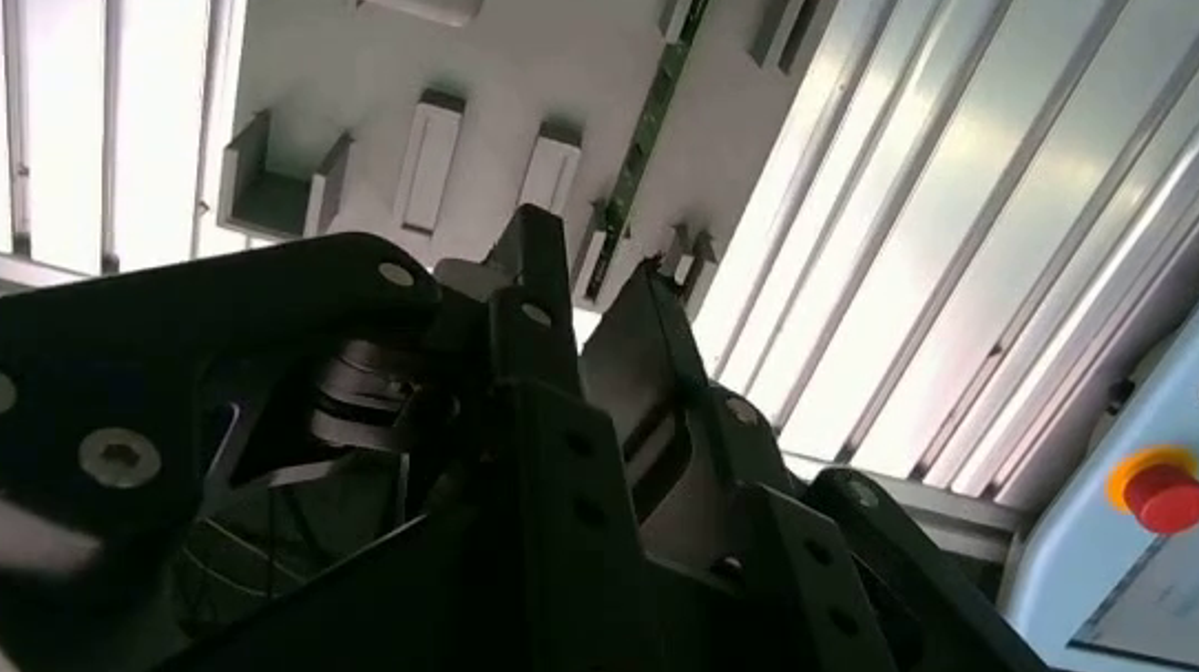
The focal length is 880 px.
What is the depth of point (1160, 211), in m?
0.357
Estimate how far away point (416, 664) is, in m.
0.068
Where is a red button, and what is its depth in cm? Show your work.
Pixel: (1169, 502)
Endpoints: (1142, 524), (1190, 475)
Apparent span = sqrt((1190 - 1142)**2 + (524 - 475)**2) = 69 px
Real span ~ 2.7 cm
Distance = focal length * real span / apparent span = 880 * 2.7 / 69 = 34.4 cm
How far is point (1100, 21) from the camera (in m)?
0.320
